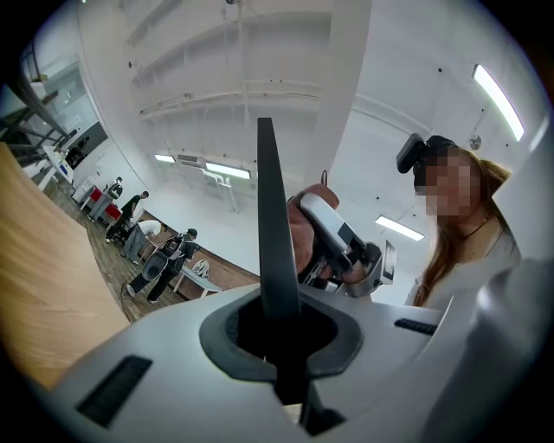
What's the as-the-crow-flies distance from the surface at (396, 216) to the surface at (347, 140)?
a: 2.29 metres
b: 3.40 metres
Answer: a: 2.29 metres
Okay, the surface at (239, 277) versus the surface at (249, 124): which one's closer to the camera?
a: the surface at (249, 124)
b: the surface at (239, 277)
Answer: a: the surface at (249, 124)
Which is more close to camera, the surface at (210, 225) or the surface at (396, 216)?
a: the surface at (210, 225)
b: the surface at (396, 216)
Answer: b: the surface at (396, 216)
For the surface at (194, 268) and the surface at (354, 116), which is farther from the camera?
a: the surface at (354, 116)
b: the surface at (194, 268)
Answer: b: the surface at (194, 268)
Find the depth of the surface at (347, 140).
a: 9.10 metres
b: 4.23 metres
c: 1.96 metres
d: 0.91 metres
Answer: c: 1.96 metres
